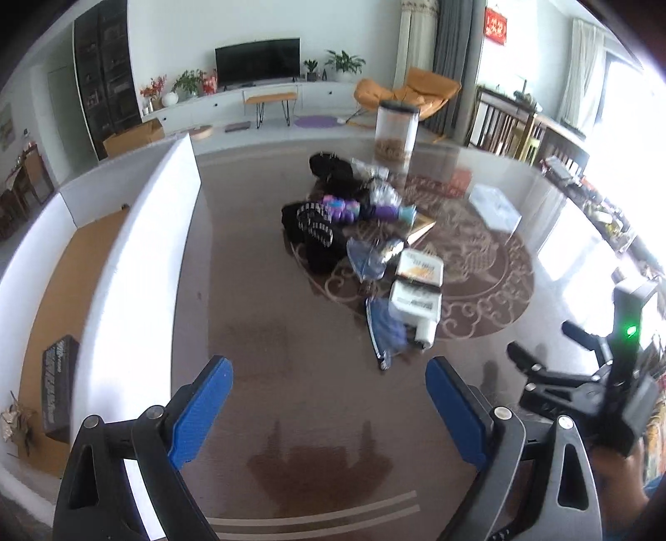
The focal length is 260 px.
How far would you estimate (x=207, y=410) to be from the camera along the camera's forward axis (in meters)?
0.082

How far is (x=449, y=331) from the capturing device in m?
0.227

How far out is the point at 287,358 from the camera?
0.208 m

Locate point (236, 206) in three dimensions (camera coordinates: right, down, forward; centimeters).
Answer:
(-13.2, -11.9, 34.5)

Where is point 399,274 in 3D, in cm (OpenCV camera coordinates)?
(7.2, -1.4, 24.8)

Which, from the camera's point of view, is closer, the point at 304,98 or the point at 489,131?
the point at 489,131

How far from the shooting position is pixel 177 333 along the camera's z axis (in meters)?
0.217

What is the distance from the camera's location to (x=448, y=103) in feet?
6.148

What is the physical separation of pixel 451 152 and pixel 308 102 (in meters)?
2.381

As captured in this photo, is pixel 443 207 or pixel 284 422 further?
pixel 443 207

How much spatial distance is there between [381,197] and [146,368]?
314 millimetres

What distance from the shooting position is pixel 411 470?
0.493ft

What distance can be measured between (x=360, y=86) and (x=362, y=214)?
2128 millimetres

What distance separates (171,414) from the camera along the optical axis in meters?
0.066

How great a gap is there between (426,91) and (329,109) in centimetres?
107.5

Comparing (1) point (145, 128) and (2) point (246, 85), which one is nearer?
(1) point (145, 128)

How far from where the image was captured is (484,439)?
58mm
